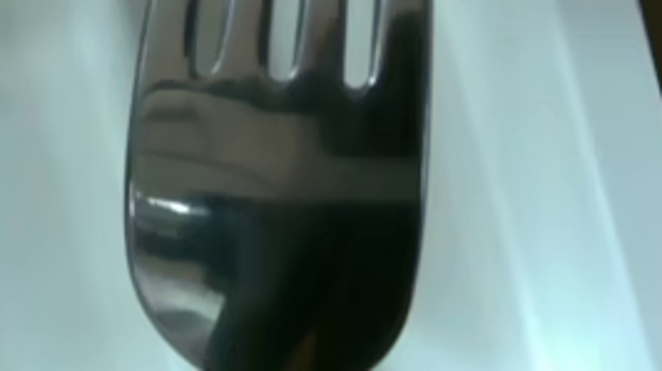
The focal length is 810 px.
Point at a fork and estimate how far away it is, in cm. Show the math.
Pixel: (272, 150)
Edge pixels: (130, 129), (426, 134)
Apparent size = √((426 − 130)² + (134 − 129)²) = 296 px
Real size ≈ 3.0 cm
Distance from the camera = focal length × real size / apparent size = 810 × 3.0 / 296 = 8.2 cm
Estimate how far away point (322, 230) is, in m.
0.08
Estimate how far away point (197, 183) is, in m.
0.08
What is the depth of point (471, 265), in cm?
24.4
